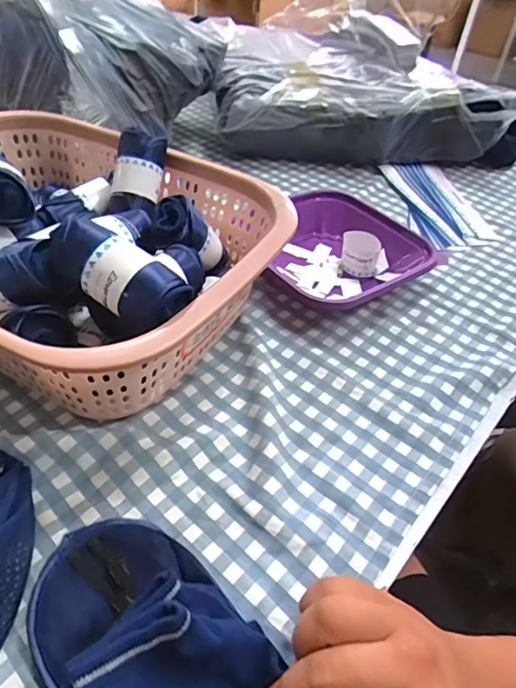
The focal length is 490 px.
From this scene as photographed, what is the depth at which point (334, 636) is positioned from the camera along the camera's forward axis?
0.745 ft

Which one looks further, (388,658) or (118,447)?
(118,447)

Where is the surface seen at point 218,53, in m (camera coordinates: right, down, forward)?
(-0.058, -0.424, 0.709)

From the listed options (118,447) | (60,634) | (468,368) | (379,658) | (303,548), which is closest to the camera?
(379,658)

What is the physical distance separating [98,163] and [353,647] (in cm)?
50.6

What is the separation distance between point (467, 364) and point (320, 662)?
30.7 cm

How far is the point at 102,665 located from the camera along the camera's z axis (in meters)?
0.23

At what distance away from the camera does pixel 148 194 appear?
0.46 m

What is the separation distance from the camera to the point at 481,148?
0.76m

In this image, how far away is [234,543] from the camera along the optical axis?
31.3 centimetres

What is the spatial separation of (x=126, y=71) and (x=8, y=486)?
524 mm

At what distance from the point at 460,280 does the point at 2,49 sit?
58.6cm

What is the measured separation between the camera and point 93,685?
219 millimetres

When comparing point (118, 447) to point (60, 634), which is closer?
point (60, 634)

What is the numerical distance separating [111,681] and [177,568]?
0.07m

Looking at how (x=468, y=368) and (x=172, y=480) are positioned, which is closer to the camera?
(x=172, y=480)

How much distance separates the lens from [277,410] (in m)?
0.39

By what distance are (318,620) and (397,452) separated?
172 millimetres

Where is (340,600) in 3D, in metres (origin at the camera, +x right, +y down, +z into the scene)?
(0.041, 0.126, 0.239)

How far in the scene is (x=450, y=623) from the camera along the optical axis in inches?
40.99

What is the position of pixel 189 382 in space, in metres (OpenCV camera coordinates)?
(-0.057, 0.032, 0.403)

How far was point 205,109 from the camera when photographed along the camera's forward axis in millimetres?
888

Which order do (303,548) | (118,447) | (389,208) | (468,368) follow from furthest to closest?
1. (389,208)
2. (468,368)
3. (118,447)
4. (303,548)
